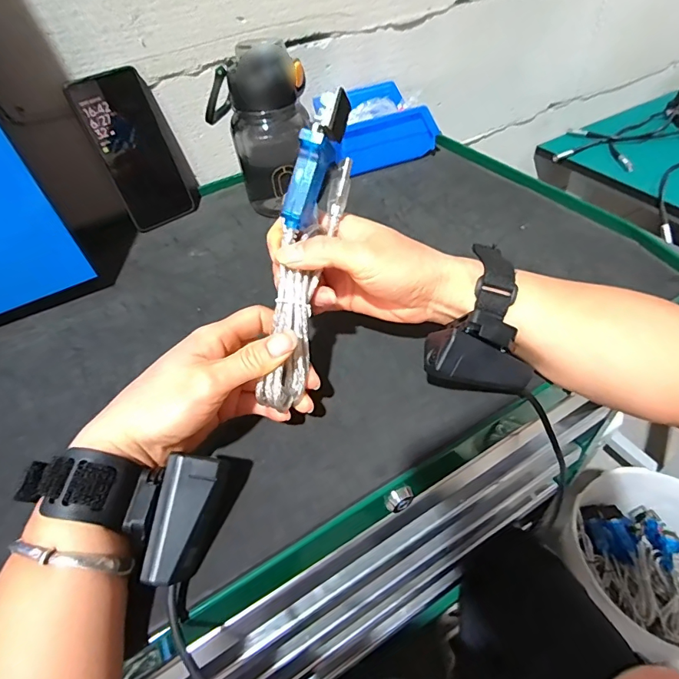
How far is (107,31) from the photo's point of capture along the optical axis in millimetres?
442

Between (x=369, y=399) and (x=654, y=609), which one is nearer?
(x=369, y=399)

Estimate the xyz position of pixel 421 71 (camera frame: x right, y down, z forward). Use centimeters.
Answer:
(12.1, -39.7, 64.4)

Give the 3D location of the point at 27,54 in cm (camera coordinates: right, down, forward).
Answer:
(-30.2, -27.6, 42.1)

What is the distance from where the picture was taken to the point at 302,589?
0.316 meters

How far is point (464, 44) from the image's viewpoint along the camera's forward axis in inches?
26.07

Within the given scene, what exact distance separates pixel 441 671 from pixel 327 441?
928 millimetres

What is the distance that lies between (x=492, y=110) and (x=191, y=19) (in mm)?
526

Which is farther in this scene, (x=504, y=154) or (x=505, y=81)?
(x=504, y=154)

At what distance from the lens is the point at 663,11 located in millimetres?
832

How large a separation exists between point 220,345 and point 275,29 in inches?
17.13

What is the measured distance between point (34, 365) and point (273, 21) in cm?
46.1

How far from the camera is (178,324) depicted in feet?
1.371

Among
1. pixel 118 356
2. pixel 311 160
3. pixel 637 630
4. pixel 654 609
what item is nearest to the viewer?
pixel 311 160

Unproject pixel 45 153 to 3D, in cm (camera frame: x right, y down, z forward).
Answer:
(-31.5, -20.0, 46.7)

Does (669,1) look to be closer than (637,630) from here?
No

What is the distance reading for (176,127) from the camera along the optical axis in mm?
529

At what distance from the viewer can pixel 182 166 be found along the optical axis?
1.808ft

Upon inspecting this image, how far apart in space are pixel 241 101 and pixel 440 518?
47.0 centimetres

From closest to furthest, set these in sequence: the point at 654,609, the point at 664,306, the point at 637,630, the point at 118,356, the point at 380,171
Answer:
the point at 664,306 < the point at 118,356 < the point at 380,171 < the point at 637,630 < the point at 654,609

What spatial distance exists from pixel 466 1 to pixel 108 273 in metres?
0.615

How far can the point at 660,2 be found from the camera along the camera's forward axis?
0.812m

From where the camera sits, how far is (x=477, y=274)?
0.300m
